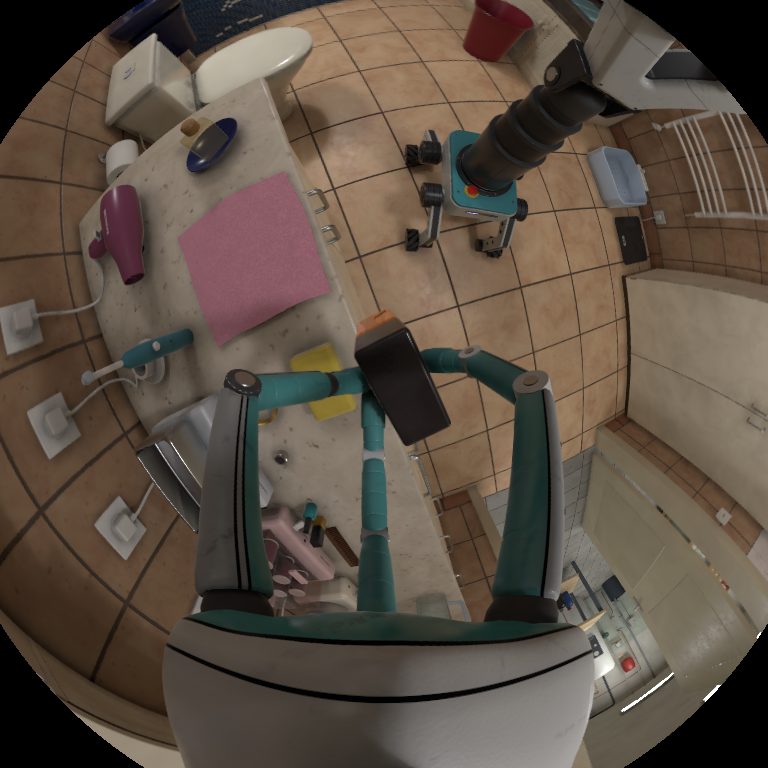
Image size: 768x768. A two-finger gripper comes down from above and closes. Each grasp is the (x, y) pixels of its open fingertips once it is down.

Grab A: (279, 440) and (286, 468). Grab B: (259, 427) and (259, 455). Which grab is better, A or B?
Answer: A

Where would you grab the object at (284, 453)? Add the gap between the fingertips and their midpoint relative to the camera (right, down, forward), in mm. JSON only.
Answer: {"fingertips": [[270, 448], [294, 460]], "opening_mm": 46, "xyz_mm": [-174, 121, 433]}

